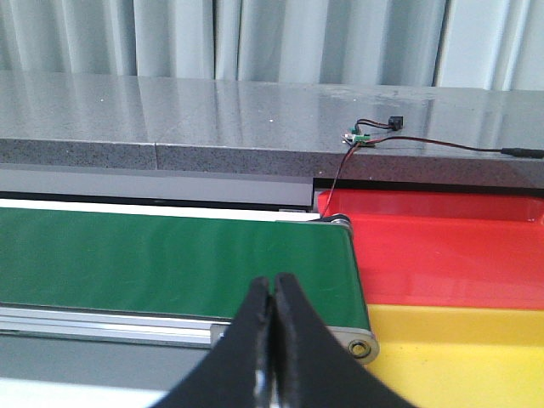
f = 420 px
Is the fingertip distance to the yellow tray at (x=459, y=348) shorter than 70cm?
Yes.
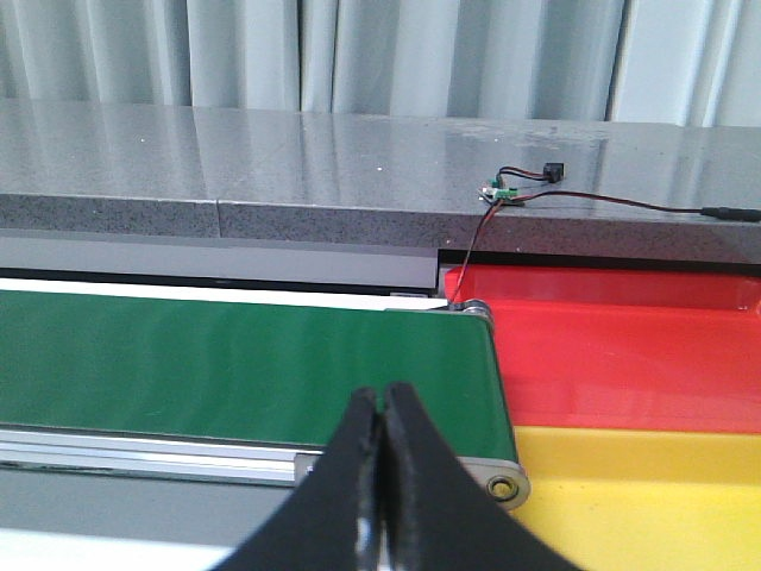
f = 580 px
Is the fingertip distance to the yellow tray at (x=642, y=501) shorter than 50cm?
Yes.
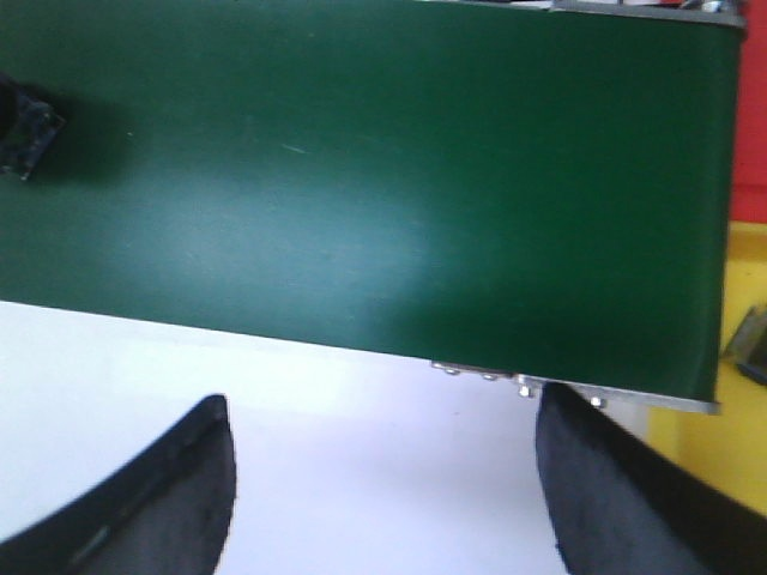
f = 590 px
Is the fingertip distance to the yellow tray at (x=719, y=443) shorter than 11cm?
No.
